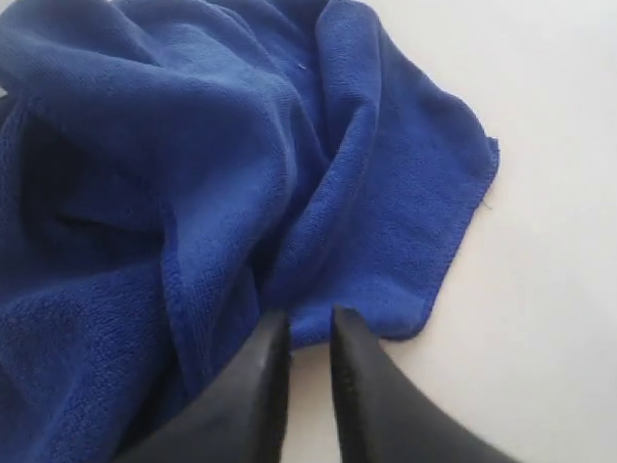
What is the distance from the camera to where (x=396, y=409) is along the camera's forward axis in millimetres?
76

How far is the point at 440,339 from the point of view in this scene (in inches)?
9.85

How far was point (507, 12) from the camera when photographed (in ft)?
1.431

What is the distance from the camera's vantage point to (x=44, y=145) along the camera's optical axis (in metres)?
0.187

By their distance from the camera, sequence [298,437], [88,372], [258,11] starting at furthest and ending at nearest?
[258,11] → [298,437] → [88,372]

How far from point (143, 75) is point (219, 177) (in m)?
0.046

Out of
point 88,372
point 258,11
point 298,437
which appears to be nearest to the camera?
point 88,372

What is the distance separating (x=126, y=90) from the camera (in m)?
0.179

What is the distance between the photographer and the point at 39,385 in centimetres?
17.0

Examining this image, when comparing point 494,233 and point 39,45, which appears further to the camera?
point 494,233

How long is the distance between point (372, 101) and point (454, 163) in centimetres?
8.4

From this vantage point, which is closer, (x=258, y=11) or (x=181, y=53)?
(x=181, y=53)

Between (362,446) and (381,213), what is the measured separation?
0.201m

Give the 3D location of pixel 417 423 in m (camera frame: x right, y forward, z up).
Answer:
(0.015, 0.073, -0.027)

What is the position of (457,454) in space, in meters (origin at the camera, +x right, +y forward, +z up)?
(0.018, 0.065, -0.028)

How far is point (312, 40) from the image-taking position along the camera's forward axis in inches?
12.05

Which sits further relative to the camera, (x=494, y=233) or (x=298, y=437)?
(x=494, y=233)

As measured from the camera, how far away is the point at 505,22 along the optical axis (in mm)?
426

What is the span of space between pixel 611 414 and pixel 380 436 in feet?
0.822

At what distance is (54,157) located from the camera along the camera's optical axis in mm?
191

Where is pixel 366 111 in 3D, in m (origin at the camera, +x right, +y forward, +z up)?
(0.029, 0.249, 0.060)

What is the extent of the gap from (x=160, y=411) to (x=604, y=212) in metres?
0.311
